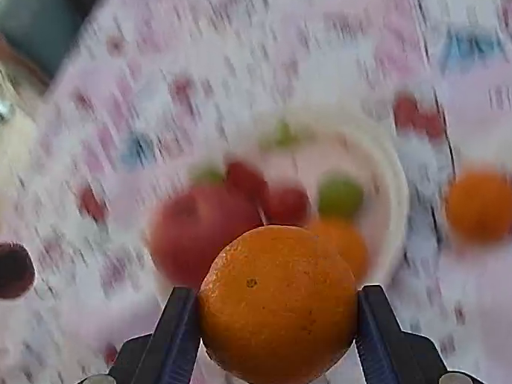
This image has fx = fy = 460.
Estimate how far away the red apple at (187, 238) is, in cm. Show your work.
Actual size ≈ 7.3 cm
Endpoints: (158, 268), (234, 191)
Apparent size = √((234 - 158)² + (268 - 191)²) = 108 px
Distance = focal length · actual size / apparent size = 460 · 7.3 / 108 = 31.1 cm
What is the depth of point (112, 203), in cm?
43.1
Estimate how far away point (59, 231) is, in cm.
45.0
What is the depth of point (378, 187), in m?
0.304
